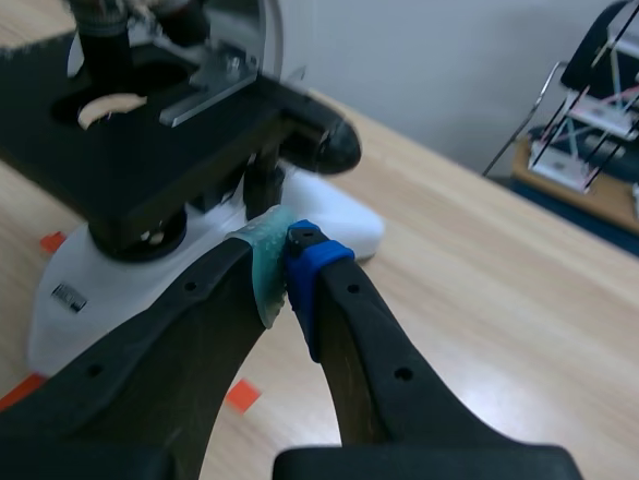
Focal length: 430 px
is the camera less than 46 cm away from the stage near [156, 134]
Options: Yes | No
Yes
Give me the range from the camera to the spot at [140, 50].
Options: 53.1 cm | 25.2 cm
25.2 cm
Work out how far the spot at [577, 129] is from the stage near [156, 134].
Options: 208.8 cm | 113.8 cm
113.8 cm
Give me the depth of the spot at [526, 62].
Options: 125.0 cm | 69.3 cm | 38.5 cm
125.0 cm
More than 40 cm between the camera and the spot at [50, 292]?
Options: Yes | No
No
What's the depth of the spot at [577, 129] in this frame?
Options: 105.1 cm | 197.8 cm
105.1 cm
